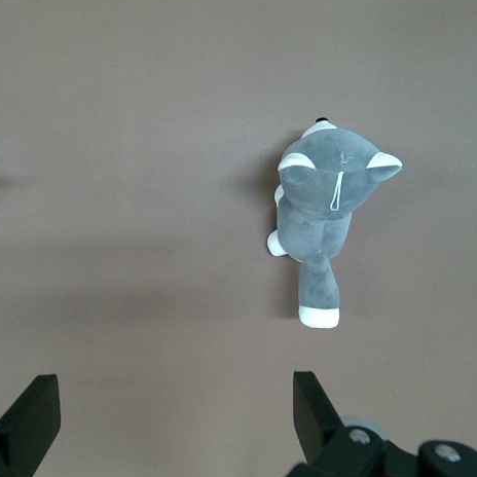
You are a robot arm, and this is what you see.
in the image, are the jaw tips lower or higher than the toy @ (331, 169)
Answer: lower
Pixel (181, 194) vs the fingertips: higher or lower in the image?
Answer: higher
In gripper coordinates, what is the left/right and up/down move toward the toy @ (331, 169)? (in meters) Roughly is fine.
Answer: right: 0.16m, up: 0.10m
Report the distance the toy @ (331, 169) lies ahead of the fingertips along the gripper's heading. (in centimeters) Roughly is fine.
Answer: 30cm
